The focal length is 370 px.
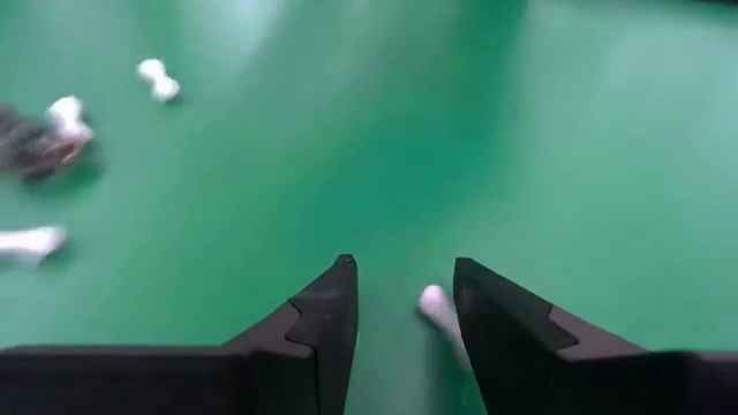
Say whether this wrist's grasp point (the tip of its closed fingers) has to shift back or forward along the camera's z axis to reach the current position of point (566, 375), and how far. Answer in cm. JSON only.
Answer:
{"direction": "back", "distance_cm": 5.0}

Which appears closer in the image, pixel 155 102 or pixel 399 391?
pixel 399 391

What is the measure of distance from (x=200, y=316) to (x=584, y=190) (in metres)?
0.14

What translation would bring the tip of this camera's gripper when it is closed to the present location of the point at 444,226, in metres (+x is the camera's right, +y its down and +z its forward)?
(0.015, -0.012, 0.022)

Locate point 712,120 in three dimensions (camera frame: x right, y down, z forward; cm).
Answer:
(16.8, -4.4, 18.3)

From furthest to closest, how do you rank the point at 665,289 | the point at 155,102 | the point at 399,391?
the point at 155,102 > the point at 665,289 > the point at 399,391

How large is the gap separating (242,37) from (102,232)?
0.435 feet

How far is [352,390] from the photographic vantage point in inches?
3.78

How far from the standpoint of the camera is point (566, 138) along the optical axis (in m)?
0.17

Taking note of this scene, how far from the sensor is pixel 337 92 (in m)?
0.18

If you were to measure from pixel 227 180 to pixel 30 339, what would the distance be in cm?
7.1

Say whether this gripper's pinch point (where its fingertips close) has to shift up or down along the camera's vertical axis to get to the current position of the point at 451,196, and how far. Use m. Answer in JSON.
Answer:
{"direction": "up", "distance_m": 0.023}

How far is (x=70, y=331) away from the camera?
100mm

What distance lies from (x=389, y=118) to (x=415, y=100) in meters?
0.02

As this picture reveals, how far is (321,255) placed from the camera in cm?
12.0

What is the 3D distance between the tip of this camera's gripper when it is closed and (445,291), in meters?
0.01

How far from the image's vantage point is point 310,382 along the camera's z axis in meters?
0.06

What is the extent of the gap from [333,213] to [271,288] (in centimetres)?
3.4

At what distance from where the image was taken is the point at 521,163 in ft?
0.50

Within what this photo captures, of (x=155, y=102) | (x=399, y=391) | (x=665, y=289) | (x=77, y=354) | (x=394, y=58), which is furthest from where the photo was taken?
(x=394, y=58)

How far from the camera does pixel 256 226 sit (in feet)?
0.41

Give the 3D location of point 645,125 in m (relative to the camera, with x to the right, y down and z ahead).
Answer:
(0.131, -0.040, 0.177)

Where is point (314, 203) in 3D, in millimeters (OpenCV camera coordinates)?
(-21, -2, 134)

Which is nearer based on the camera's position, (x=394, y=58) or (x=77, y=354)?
(x=77, y=354)

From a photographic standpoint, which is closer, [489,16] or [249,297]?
[249,297]

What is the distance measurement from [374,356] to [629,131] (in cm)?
15.8

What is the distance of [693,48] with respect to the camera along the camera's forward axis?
0.23m
